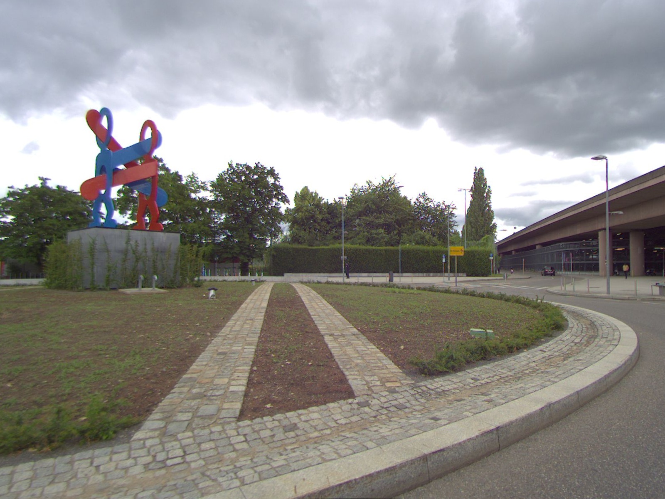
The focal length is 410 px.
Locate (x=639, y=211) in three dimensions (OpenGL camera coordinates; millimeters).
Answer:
(41930, 5036, -53376)

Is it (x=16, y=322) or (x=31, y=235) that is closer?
(x=16, y=322)

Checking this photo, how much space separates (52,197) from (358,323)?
178 ft

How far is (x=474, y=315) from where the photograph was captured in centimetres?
1041

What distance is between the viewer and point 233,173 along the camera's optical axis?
53.4 meters

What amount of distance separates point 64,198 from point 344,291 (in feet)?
161

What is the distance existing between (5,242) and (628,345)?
192 ft

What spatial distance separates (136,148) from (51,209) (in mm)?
39093

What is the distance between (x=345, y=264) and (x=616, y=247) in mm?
53809

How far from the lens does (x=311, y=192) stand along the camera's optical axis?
225 feet

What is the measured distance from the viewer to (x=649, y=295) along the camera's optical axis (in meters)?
21.8

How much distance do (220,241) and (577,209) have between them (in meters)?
58.9

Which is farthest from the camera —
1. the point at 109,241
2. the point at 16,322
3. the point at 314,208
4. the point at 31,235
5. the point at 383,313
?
the point at 314,208

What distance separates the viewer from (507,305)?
13.3m

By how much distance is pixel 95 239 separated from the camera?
642 inches

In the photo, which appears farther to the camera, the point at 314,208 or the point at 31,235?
the point at 314,208

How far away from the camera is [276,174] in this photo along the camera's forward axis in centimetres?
5572

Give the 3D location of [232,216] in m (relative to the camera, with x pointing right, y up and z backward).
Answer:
(-13.76, 4.44, -57.74)

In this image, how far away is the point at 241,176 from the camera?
174 ft

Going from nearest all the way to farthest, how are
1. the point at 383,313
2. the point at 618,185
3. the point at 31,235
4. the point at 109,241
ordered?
the point at 383,313, the point at 109,241, the point at 31,235, the point at 618,185

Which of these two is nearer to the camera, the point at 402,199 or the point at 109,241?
the point at 109,241

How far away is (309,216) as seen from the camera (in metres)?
67.7

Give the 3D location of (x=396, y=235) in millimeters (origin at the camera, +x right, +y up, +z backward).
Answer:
(9428, 1899, -59780)
